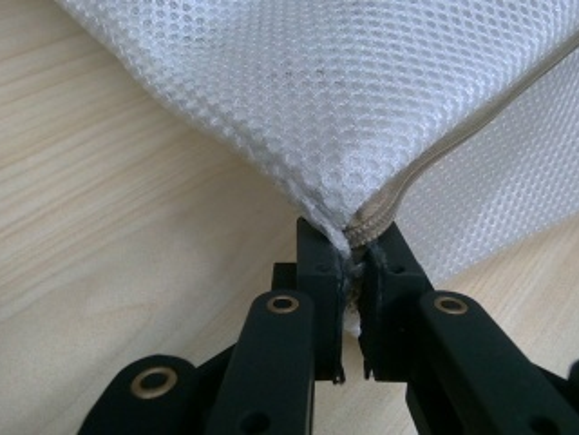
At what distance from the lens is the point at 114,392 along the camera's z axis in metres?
0.056

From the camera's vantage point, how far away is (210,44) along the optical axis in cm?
12.2

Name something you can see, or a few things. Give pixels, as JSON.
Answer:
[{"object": "beige zipper", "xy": [487, 118]}]

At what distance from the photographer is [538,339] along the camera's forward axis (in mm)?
149

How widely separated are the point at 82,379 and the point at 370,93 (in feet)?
0.394

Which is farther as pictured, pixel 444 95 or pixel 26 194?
pixel 26 194

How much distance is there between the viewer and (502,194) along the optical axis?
0.150 meters

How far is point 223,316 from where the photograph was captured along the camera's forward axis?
0.456ft

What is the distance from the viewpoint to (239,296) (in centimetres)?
14.3

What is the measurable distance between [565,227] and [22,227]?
0.228 metres

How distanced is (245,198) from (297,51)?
0.069 meters

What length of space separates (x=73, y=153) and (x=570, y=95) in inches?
8.11

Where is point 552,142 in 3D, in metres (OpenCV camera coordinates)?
(0.111, -0.032, 0.159)

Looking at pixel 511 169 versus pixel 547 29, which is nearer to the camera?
pixel 547 29

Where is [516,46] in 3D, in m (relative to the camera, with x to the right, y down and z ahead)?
(0.062, -0.047, 0.103)

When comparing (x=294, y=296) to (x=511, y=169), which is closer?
(x=294, y=296)

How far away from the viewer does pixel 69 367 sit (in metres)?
0.126

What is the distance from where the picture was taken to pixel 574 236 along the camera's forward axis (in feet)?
0.577
